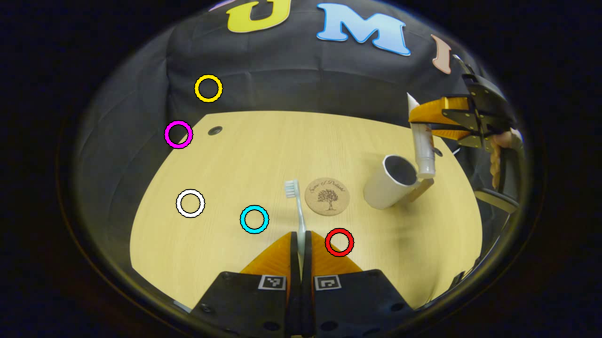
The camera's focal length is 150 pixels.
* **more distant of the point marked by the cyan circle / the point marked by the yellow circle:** The point marked by the yellow circle.
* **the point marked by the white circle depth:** 28 cm.
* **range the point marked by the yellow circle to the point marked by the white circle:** 73 cm.
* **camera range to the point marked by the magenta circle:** 83 cm.
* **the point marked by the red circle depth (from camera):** 25 cm.
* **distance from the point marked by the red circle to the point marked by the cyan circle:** 17 cm.
